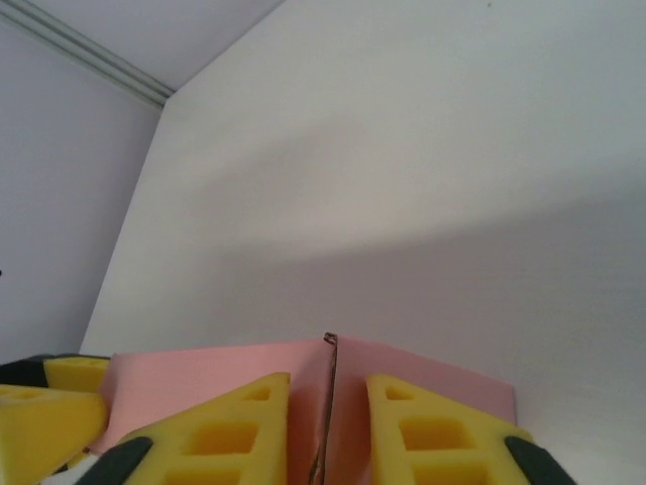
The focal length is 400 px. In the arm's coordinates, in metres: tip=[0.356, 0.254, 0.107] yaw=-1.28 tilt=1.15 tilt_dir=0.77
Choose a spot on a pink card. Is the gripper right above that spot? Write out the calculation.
Pink card: pixel (202, 369)
Going straight down, the gripper lands at: (329, 392)
Gap right in the image ≈ -0.049 m
Gap up in the image ≈ 0.011 m
Image right, in the arm's axes = (cos(yaw), sin(yaw)) = (cos(-1.28), sin(-1.28)) = (0.287, -0.958)
Image up, in the arm's axes = (-sin(yaw), cos(yaw)) = (0.958, 0.287)
Move = gap right × image right + gap up × image up = -0.049 × (0.287, -0.958) + 0.011 × (0.958, 0.287) = (-0.004, 0.050) m
New position = tip + move = (0.356, 0.254) + (-0.004, 0.050) = (0.352, 0.304) m
Length of the move = √((-0.004)² + 0.050²) = 0.050 m
Lined up (within 0.02 m)? 0.050 ≥ 0.02, so no
